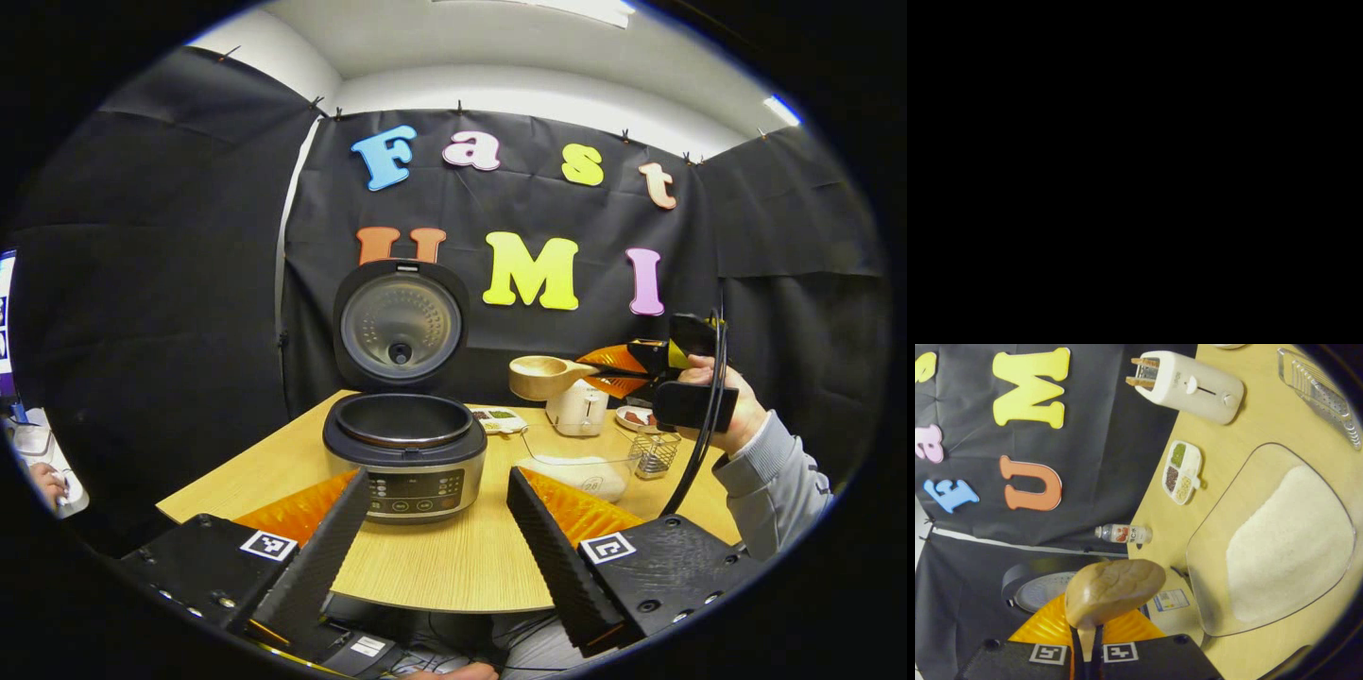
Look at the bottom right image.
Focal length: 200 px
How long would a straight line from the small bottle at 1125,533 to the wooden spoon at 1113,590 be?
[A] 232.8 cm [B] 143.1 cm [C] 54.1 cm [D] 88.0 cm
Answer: C
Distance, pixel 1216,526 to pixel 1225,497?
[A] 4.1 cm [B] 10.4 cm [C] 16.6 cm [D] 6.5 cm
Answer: D
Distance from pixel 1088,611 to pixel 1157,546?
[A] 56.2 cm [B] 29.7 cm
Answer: A
